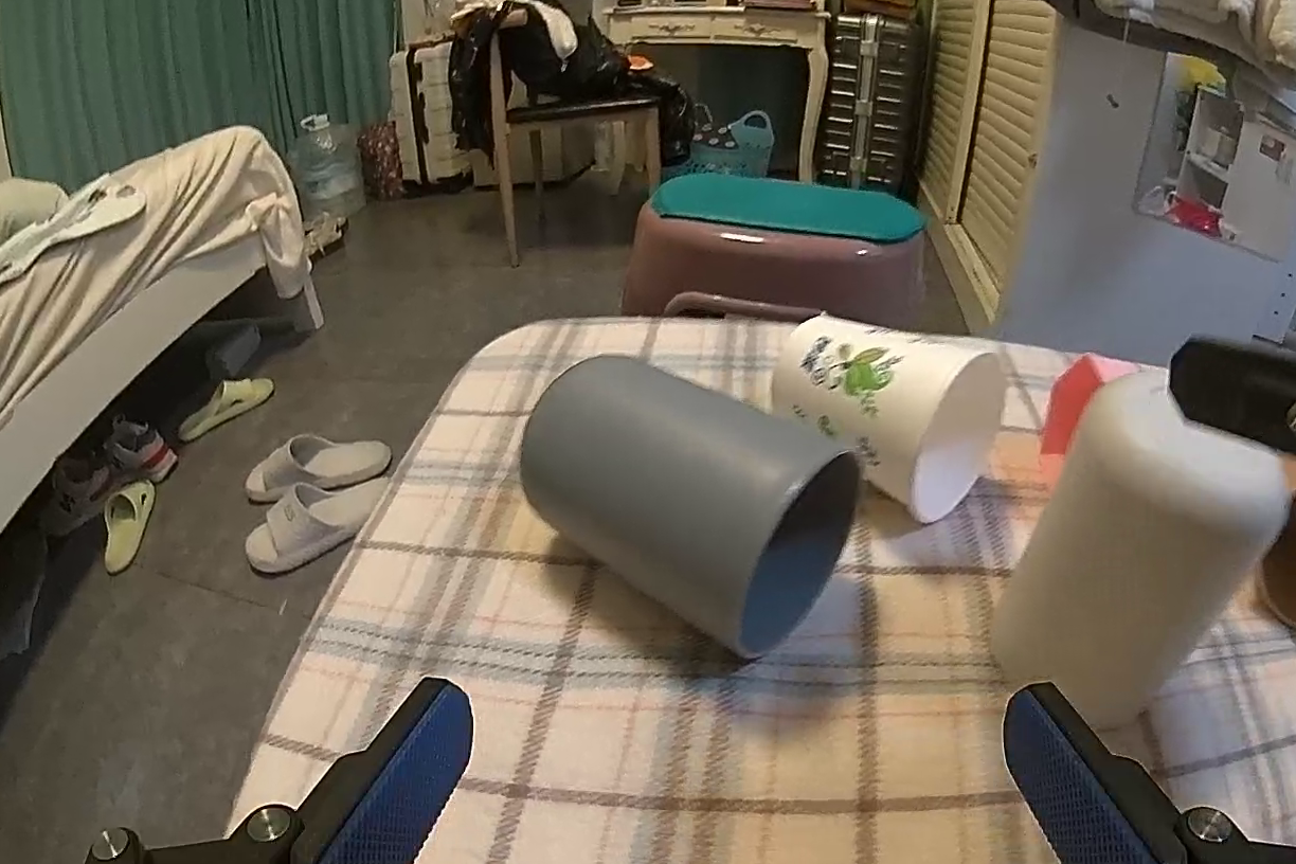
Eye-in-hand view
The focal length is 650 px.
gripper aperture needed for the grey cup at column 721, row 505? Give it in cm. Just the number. 6.4
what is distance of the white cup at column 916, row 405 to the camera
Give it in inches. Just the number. 8.6
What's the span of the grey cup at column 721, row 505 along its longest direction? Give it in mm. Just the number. 116
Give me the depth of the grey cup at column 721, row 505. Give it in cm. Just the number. 17.3
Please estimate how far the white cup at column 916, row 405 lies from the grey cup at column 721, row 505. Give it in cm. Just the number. 8.8
